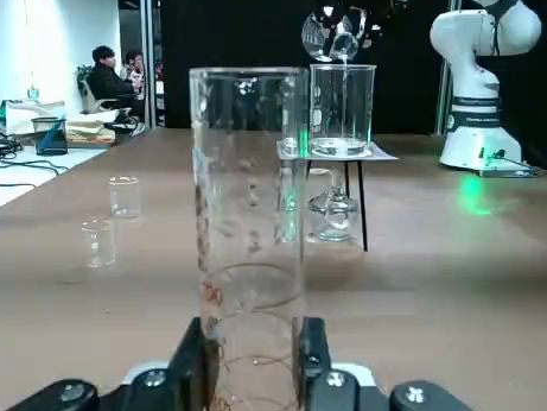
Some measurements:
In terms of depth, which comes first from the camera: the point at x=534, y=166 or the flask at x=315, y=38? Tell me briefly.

the flask at x=315, y=38

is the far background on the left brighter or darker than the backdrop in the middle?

brighter

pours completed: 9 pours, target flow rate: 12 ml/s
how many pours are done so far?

9 pours

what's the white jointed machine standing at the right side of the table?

robot

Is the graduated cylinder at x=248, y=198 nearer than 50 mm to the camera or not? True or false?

false

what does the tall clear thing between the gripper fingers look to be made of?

clear glass or plastic

